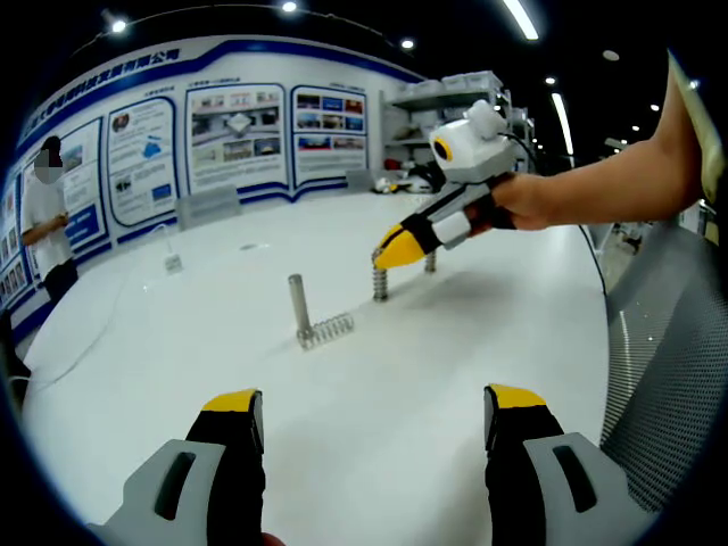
Find which of the spot at (369, 411) and the pin @ (298, 308) lies farther from the camera. Answer: The pin @ (298, 308).
Guess how far the spring @ (328, 328) is from the lens. A rough figure will do. Answer: 22 centimeters.
Compute the depth of the spot at (418, 464) in camera coordinates. A rough figure will do. Answer: 10 centimeters.
Could you check which is nearer to the camera, the spot at (197, 393) or the spot at (530, 357)? Answer: The spot at (197, 393).
Okay, how far behind the spot at (195, 380) does the spot at (282, 278) sit? A rough figure will do. Answer: 18 centimeters.
distance camera the spot at (295, 173)
A rough figure will do. Answer: 218 centimeters.
